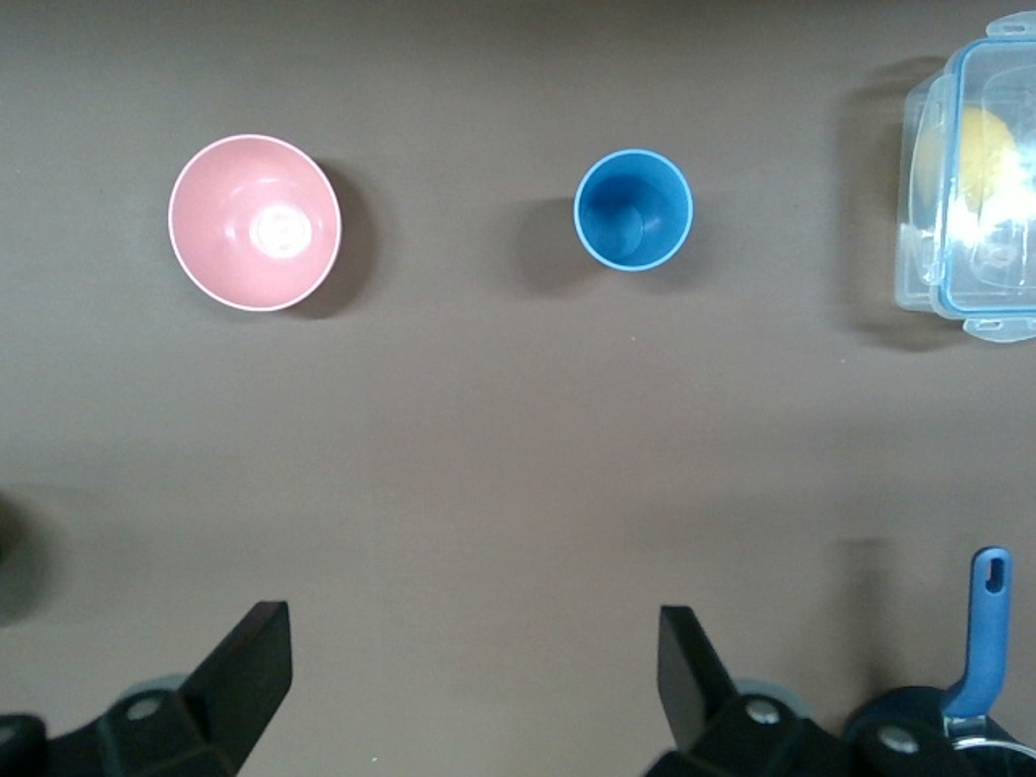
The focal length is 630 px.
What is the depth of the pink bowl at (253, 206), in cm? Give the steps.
Real size ~ 13.6 cm
Opposite edges: (254, 135), (254, 309)
Size in pixels = 309 - 135 = 174 px
Distance from the camera = focal length * real size / size in pixels = 630 * 13.6 / 174 = 49.2 cm
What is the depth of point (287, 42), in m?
0.519
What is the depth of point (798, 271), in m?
0.543
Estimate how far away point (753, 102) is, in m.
0.525
